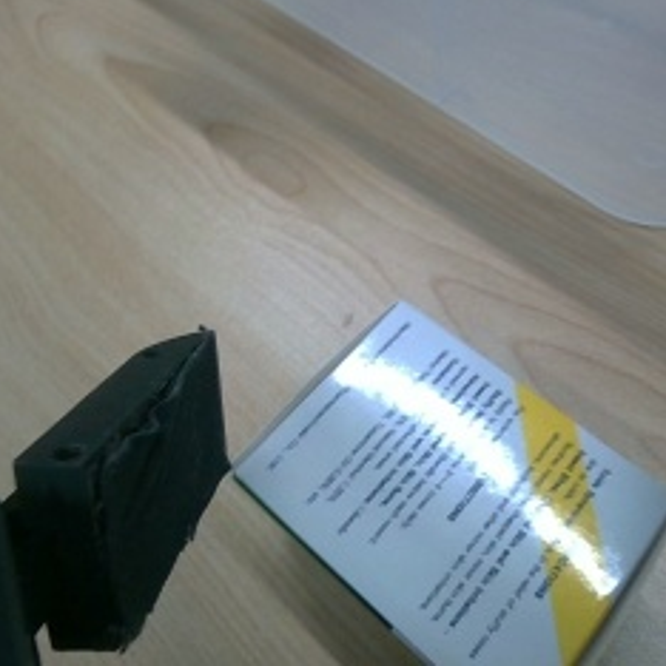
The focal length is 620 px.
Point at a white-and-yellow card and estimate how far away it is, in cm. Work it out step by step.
Position in the image: (453, 482)
Edges: (377, 612), (536, 394)
Apparent span = √((536 - 377)² + (612 - 394)²) = 270 px
Physical span ≈ 4.6 cm
Distance from the camera = focal length · physical span / apparent span = 620 · 4.6 / 270 = 10.6 cm
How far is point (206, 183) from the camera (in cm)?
19.4
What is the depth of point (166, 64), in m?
0.222
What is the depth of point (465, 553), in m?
0.101
